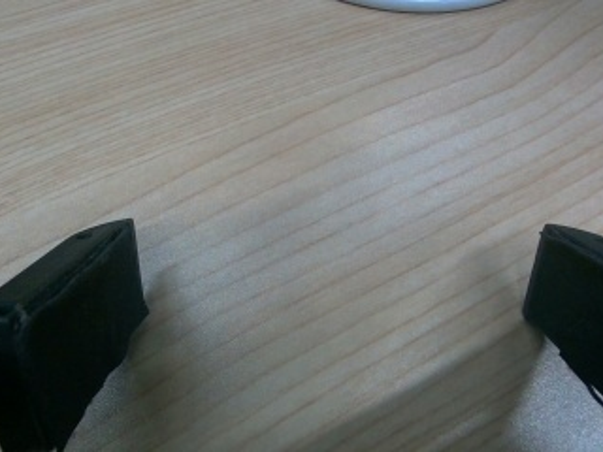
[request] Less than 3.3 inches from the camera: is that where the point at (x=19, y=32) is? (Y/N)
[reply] N
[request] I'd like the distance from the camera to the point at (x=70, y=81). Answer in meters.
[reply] 0.150 meters
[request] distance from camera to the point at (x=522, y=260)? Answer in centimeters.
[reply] 11.6 centimeters
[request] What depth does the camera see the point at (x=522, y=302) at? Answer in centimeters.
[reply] 10.3 centimeters
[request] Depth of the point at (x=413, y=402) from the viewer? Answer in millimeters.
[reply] 101 millimeters
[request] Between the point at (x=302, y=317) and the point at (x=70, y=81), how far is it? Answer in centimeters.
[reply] 12.3 centimeters
